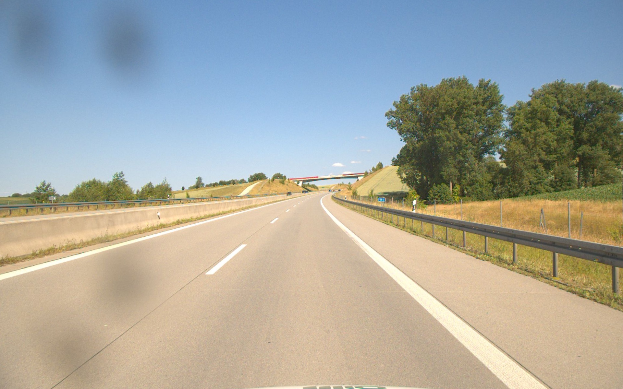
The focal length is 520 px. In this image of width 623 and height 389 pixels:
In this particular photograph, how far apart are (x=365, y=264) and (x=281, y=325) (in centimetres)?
572

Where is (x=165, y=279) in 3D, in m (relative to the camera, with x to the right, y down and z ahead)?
(-2.70, 1.51, 9.40)

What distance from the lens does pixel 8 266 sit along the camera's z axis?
35.4 ft

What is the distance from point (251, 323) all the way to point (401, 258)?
7.14 metres

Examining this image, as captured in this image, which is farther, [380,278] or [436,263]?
[436,263]

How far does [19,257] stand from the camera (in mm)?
11802

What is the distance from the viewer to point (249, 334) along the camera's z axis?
18.9ft

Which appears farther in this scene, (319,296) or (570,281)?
(570,281)

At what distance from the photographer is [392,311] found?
22.8 ft

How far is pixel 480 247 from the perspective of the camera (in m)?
15.2

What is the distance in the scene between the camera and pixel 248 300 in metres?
7.61

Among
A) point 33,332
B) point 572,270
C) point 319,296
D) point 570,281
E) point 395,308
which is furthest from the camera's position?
point 572,270

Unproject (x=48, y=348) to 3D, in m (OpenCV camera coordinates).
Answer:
(-2.65, 1.48, 5.19)

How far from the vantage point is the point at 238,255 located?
13.2 m

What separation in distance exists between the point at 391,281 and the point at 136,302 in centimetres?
440

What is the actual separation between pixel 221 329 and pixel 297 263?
582 centimetres

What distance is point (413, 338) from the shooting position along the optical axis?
566 centimetres

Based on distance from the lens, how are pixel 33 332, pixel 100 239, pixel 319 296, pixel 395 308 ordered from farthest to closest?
pixel 100 239 → pixel 319 296 → pixel 395 308 → pixel 33 332

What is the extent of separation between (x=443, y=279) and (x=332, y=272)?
7.10ft

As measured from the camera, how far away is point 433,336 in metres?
5.76

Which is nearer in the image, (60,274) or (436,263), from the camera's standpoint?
(60,274)

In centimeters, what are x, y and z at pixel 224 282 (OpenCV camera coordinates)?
(-161, 151, 915)

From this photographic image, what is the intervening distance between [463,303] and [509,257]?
6095mm
